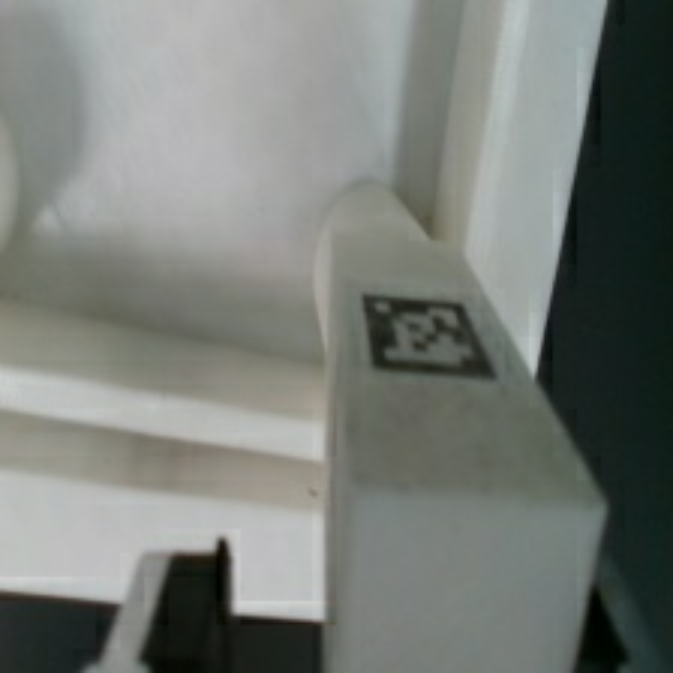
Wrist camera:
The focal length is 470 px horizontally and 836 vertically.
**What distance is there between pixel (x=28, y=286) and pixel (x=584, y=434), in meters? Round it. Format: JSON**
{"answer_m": 0.19}

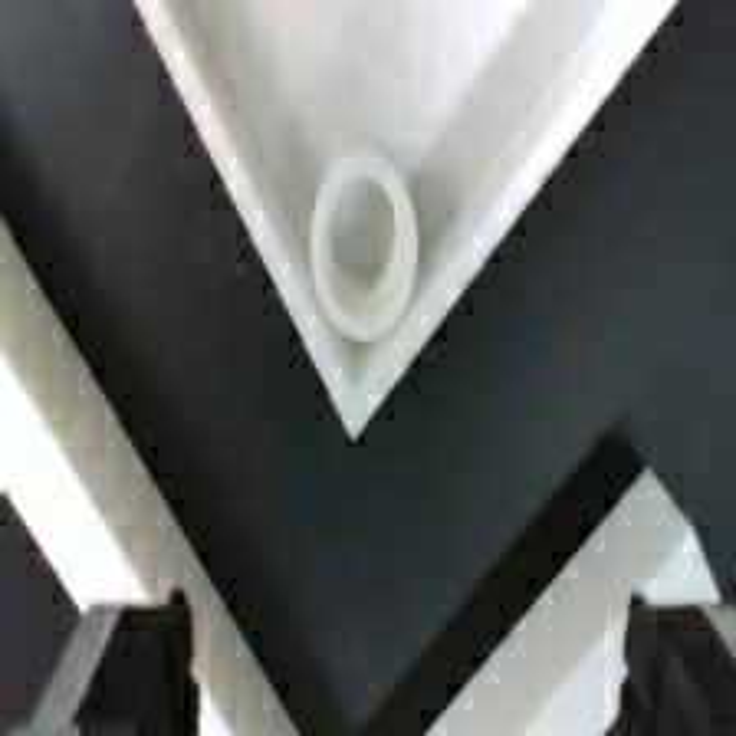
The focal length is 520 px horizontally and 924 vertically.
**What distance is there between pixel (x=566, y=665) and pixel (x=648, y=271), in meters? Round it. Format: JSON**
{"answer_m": 0.08}

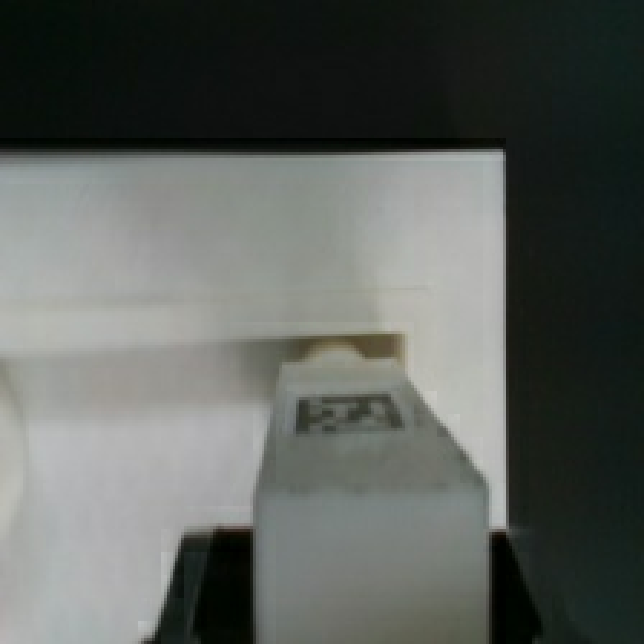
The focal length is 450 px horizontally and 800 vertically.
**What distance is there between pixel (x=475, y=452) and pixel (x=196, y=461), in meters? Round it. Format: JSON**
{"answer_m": 0.09}

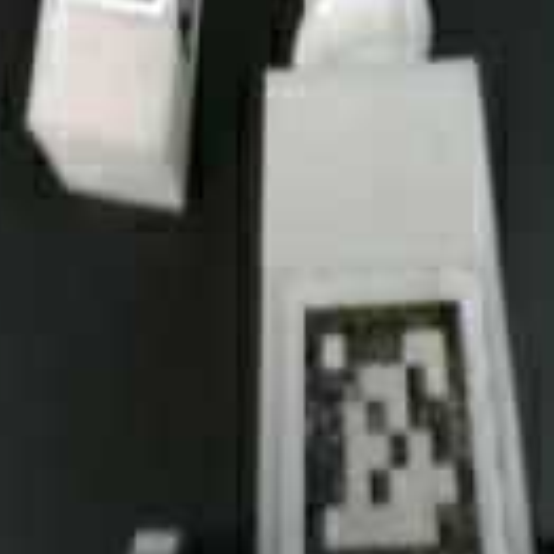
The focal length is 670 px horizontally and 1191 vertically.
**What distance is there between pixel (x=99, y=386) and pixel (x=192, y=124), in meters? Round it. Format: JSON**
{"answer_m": 0.04}

